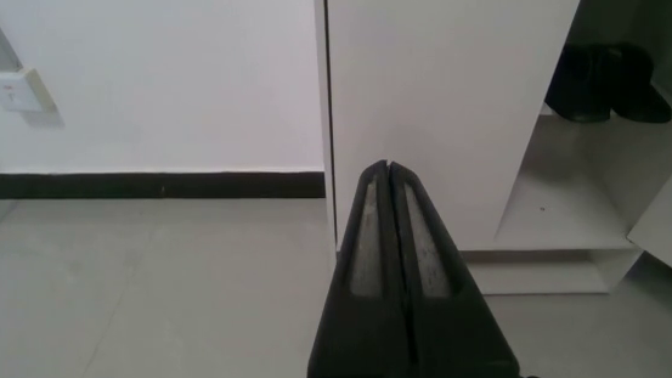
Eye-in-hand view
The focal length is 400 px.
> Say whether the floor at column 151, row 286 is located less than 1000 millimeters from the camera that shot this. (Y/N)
Y
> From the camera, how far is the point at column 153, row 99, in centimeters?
approximately 71.5 centimeters
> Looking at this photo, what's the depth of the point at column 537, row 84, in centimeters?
approximately 39.7 centimeters
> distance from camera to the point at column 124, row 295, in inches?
approximately 27.3 inches
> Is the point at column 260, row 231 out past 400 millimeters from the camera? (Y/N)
Y
